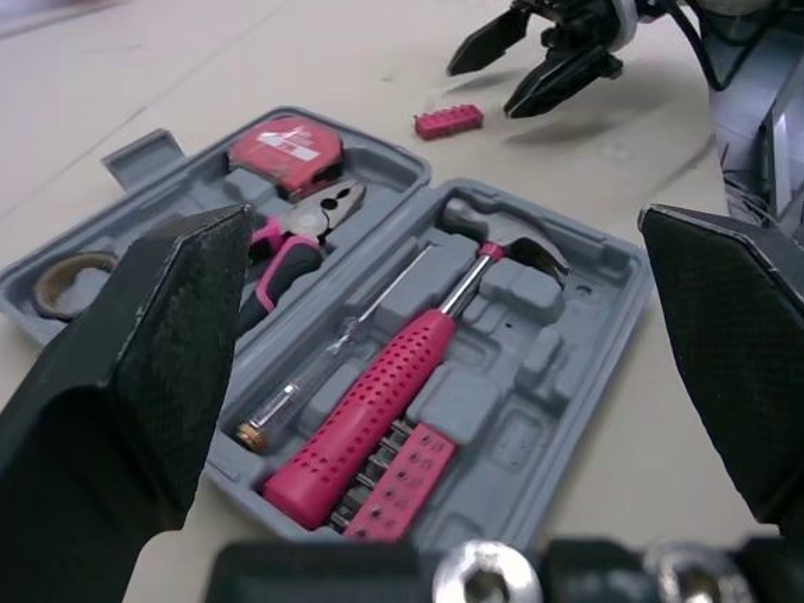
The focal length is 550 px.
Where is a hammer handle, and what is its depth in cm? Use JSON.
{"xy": [309, 485], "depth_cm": 18.2}
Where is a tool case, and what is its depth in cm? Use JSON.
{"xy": [517, 387], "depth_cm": 22.6}
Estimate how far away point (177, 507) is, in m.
0.068
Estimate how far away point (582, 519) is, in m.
0.199
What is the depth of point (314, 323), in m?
0.230
